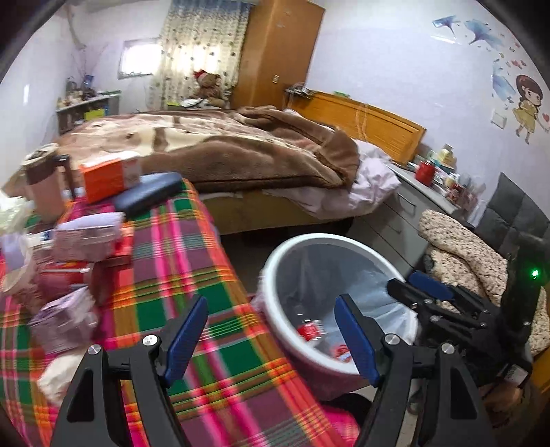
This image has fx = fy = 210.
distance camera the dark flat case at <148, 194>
approx. 30.8 centimetres

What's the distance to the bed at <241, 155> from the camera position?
approx. 64.5 centimetres

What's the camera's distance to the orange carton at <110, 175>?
approx. 29.0 centimetres

